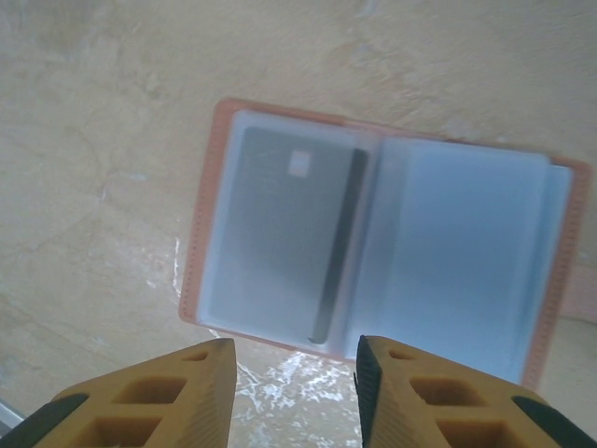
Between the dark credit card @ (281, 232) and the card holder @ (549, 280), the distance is 114 mm.
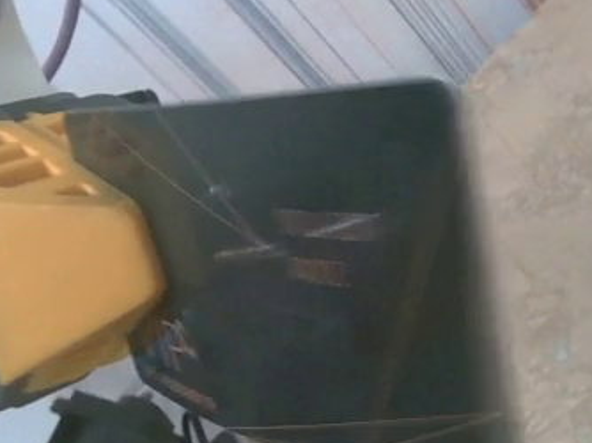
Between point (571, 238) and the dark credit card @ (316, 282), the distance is 395 mm.
